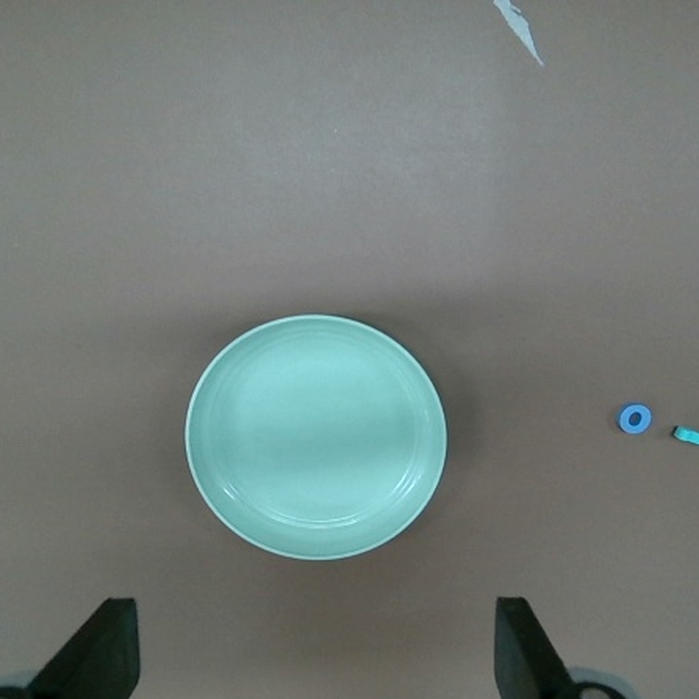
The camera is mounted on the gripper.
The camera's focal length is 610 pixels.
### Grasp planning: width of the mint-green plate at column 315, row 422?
8 inches, roughly.

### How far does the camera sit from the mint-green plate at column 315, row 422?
It's 19 inches away.

